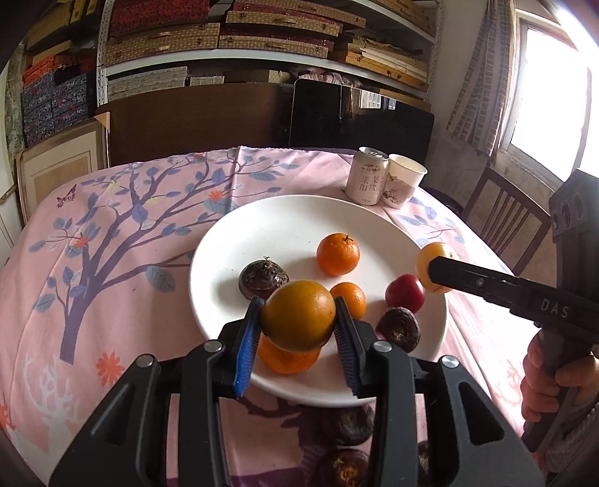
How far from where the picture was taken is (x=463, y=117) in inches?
37.77

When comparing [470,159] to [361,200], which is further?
[470,159]

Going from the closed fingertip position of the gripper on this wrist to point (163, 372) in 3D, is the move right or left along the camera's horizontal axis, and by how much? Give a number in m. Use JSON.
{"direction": "left", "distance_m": 0.048}

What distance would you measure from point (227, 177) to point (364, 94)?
38.83 inches

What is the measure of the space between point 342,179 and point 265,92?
29.90 inches

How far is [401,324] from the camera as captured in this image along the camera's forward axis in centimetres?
17.3

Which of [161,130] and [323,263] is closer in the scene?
[323,263]

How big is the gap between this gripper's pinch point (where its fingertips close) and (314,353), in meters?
0.042

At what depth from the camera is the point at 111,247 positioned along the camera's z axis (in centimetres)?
22.5

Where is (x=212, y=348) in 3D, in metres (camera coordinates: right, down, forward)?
(-0.031, 0.037, 0.075)

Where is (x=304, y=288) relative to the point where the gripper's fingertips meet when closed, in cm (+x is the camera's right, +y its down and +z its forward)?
(0.4, -1.6, -2.7)

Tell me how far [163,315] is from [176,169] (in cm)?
31.4

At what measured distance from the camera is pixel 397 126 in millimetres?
1124

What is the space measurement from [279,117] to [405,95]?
82.8 centimetres

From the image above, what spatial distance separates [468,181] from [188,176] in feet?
4.961

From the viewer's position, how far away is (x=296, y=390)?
0.425 feet

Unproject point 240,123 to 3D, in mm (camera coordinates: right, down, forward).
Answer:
(-257, -567, 938)

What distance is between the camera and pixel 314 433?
0.128 m

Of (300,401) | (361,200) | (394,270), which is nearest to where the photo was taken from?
(300,401)

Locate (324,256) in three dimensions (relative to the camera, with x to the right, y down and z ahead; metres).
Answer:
(0.028, 0.009, 0.230)

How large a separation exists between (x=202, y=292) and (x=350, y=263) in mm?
143

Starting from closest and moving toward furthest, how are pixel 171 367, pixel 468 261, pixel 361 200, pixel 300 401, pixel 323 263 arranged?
1. pixel 171 367
2. pixel 300 401
3. pixel 323 263
4. pixel 468 261
5. pixel 361 200

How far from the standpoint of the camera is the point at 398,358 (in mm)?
68

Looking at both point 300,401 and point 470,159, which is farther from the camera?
point 470,159

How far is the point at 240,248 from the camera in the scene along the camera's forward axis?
0.245 m

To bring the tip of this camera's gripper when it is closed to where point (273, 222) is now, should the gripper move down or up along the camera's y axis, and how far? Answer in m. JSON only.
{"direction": "up", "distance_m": 0.064}

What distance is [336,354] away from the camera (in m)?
0.174
